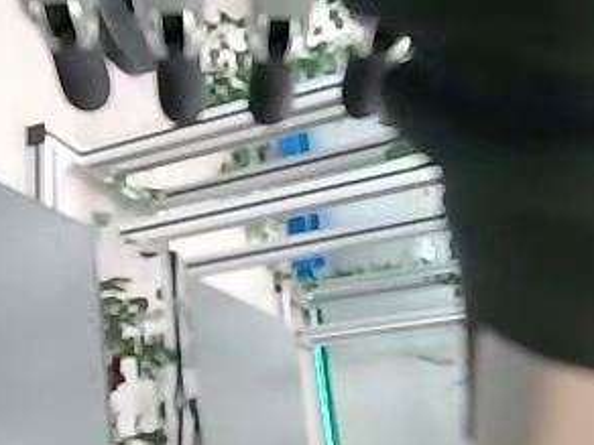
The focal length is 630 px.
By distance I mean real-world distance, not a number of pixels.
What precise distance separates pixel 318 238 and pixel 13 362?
88.7cm

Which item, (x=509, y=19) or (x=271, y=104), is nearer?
(x=509, y=19)

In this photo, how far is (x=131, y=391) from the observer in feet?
0.97

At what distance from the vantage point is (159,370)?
327 millimetres

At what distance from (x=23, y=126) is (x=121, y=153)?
0.15 metres

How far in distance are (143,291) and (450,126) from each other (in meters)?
0.28

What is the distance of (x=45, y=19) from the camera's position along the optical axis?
142 millimetres

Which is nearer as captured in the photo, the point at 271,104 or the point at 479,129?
the point at 479,129

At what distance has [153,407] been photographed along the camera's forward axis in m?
0.31

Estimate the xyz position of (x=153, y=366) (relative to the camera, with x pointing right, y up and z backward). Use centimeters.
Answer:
(-7.4, -7.5, -32.0)

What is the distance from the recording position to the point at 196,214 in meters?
0.94

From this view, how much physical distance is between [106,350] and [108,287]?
31 millimetres

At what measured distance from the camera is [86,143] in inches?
42.66

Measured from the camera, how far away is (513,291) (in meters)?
0.08

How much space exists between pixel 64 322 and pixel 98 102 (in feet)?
0.39

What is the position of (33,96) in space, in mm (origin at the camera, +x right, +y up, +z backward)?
(-395, 187, -965)

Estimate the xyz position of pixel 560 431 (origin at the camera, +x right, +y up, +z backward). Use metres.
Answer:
(0.034, -0.027, -0.081)

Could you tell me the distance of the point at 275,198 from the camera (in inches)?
36.46

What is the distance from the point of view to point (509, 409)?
8.5cm

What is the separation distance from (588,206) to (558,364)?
2.2 centimetres
